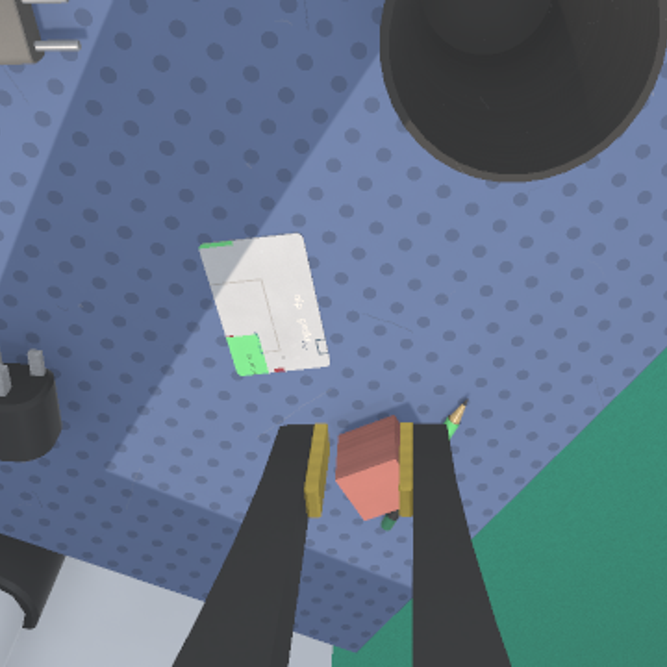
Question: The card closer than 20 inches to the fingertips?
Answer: Yep

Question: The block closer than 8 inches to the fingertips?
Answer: Nope

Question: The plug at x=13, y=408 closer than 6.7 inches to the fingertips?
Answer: Nope

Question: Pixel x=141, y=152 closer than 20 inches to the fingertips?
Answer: Yep

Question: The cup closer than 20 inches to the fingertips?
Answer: Yep

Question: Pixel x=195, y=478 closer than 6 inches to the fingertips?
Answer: Nope

